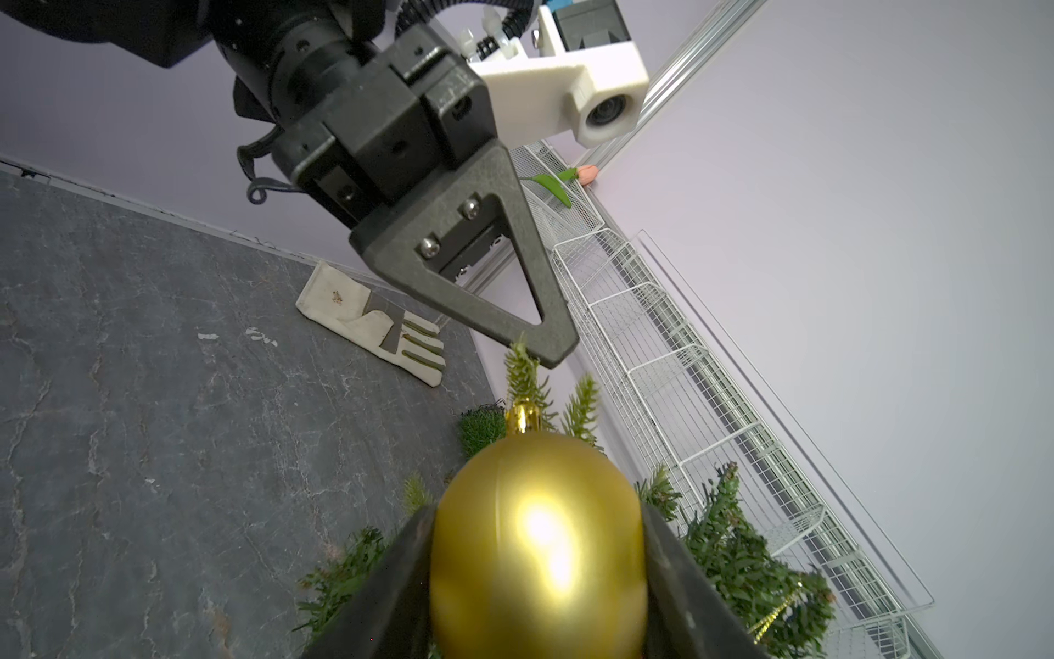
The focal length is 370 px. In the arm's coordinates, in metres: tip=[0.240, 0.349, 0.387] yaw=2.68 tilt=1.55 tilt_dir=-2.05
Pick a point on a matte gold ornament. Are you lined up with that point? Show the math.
Matte gold ornament: pixel (536, 548)
Where the gripper would land if it went straight down: (532, 530)
Error right in the image: about -0.012 m
Error up in the image: about -0.016 m
Image right, in the arm's axes = (cos(yaw), sin(yaw)) = (cos(2.68), sin(2.68)) = (-0.895, 0.445)
Image up, in the arm's axes = (-sin(yaw), cos(yaw)) = (-0.445, -0.895)
Move = error right * image right + error up * image up = -0.012 * (-0.895, 0.445) + (-0.016) * (-0.445, -0.895) = (0.018, 0.009) m
New position = tip + move = (0.240, 0.349) + (0.018, 0.009) = (0.258, 0.358) m
Distance to move = sqrt(0.018^2 + 0.009^2) = 0.02012 m
Lined up (within 0.02 m)? 0.02012 >= 0.02, so no
